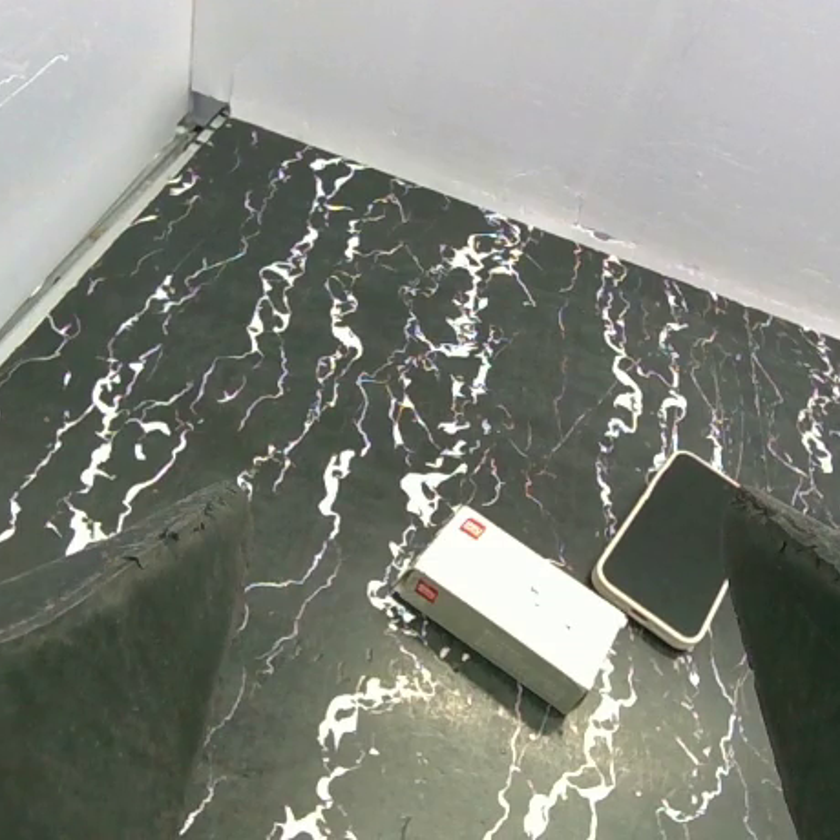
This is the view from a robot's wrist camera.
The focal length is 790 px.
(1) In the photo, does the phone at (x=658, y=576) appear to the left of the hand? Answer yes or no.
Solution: No.
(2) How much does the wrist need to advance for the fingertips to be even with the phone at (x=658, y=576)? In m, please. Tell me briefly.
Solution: Still 0.151 metres.
